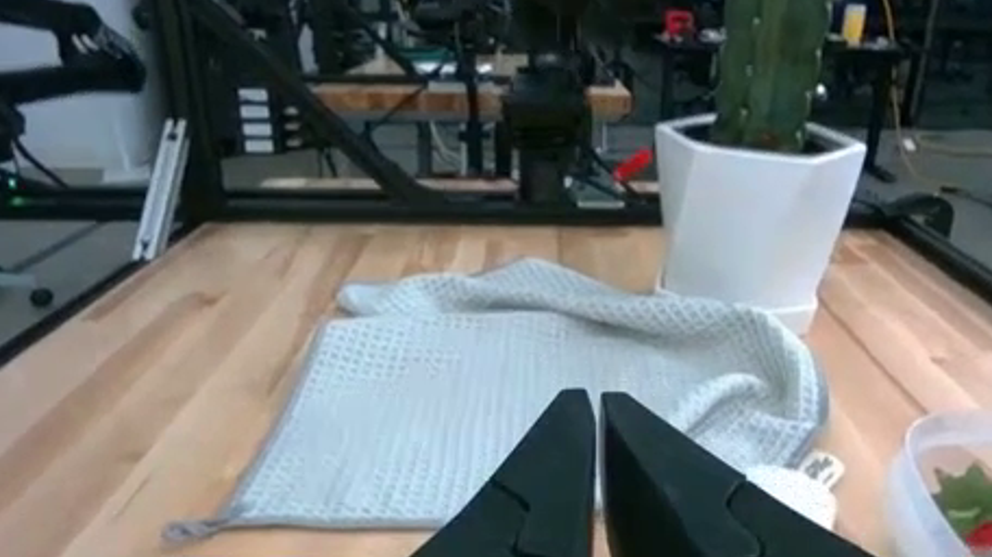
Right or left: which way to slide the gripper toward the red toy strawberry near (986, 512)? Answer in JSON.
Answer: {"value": "right"}
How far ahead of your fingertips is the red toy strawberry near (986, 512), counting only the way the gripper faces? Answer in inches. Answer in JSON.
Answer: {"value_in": 6.5}
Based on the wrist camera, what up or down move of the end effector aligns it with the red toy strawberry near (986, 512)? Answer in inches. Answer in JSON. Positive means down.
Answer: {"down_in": 5.7}
